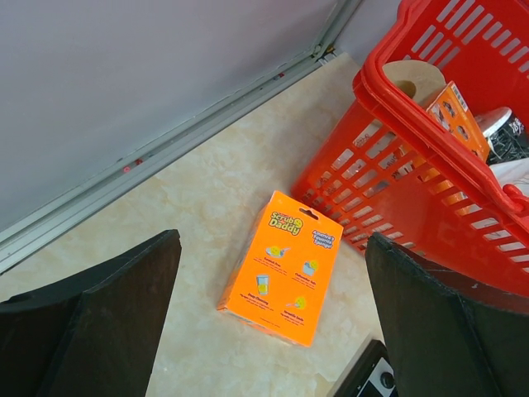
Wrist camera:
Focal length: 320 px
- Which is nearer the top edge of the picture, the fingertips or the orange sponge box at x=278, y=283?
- the fingertips
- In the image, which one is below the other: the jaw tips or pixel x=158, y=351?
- pixel x=158, y=351
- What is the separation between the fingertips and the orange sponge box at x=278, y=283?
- 0.216 meters
